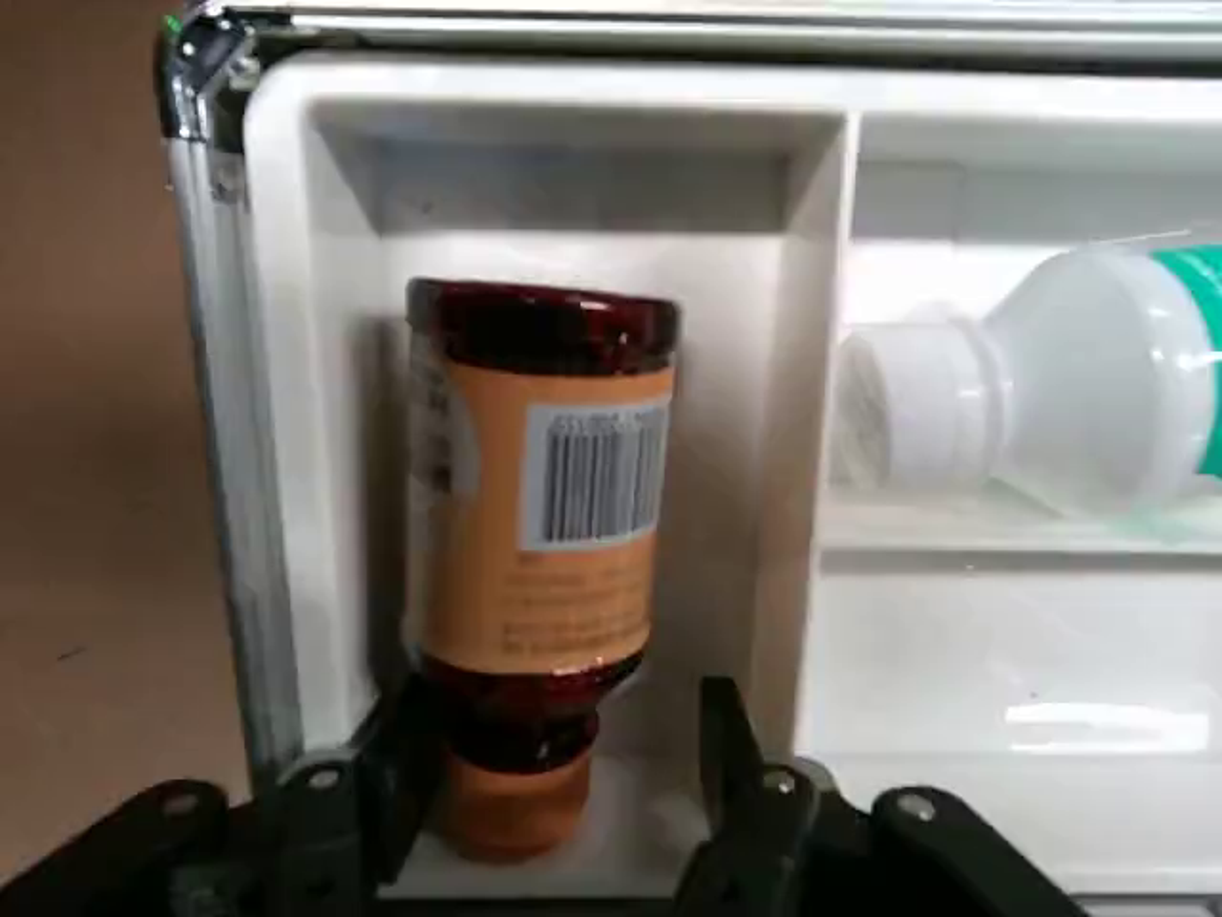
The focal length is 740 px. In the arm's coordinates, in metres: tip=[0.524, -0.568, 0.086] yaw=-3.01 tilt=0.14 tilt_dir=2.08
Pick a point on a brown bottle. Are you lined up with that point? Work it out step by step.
Brown bottle: pixel (535, 612)
Going straight down, the gripper lands at: (575, 709)
Gap right in the picture ~ -0.004 m
Gap up in the picture ~ 0.039 m
Picture right, in the arm's axes = (cos(yaw), sin(yaw)) = (cos(-3.01), sin(-3.01)) = (-0.991, -0.131)
Picture up, in the arm's axes = (-sin(yaw), cos(yaw)) = (0.131, -0.991)
Move = gap right * picture right + gap up * picture up = -0.004 * (-0.991, -0.131) + 0.039 * (0.131, -0.991) = (0.009, -0.038) m
Target = tip + move = (0.524, -0.568) + (0.009, -0.038) = (0.533, -0.606) m
Distance to move = sqrt(0.009**2 + (-0.038)**2) = 0.039 m
Lined up (within 0.02 m)? 0.039 >= 0.02, so no
